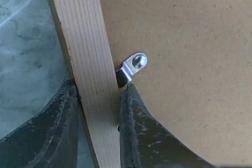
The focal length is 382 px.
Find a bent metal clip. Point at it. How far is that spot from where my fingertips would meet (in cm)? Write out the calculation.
Where the fingertips would meet: pixel (103, 90), depth ≈ 14.9 cm
Bent metal clip: pixel (135, 65), depth ≈ 15.7 cm
Forward = object depth - fingertip depth = 15.7 - 14.9 = 0.8 cm
Right of the fingertips ≈ 1.3 cm
Down from the fingertips ≈ -0.9 cm
Distance = √(forward² + right² + down²) = √(0.8² + 1.3² + (-0.9)²) = 1.8 cm
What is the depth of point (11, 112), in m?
0.154
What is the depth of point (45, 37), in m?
0.147
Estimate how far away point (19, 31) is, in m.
0.143
